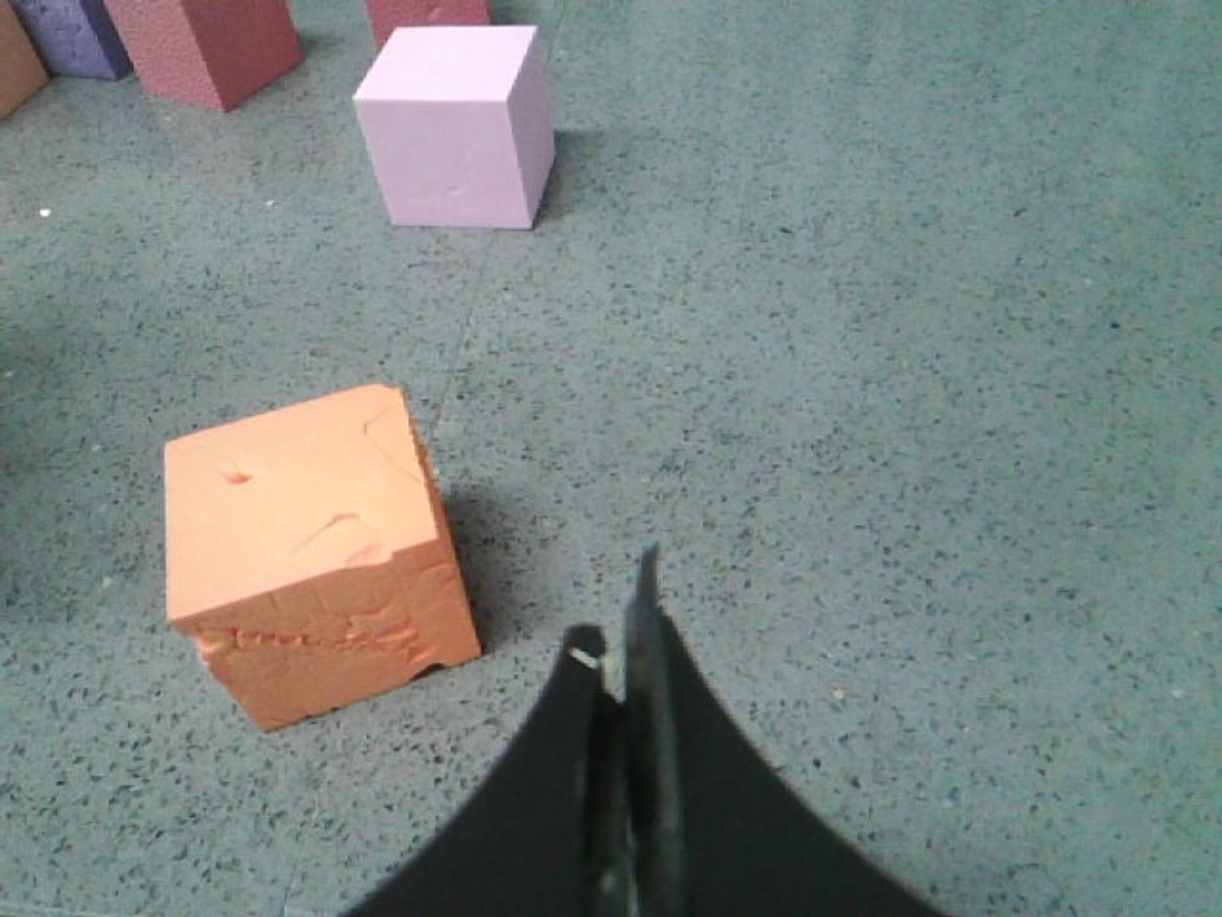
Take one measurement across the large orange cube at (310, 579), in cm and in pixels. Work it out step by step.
Real size ≈ 8.2 cm
Endpoints: (264, 415), (346, 704)
Size in pixels = sqrt((346 - 264)^2 + (704 - 415)^2) = 300 px
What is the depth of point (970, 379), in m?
0.327
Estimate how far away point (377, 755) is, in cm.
25.3
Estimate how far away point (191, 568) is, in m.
0.224
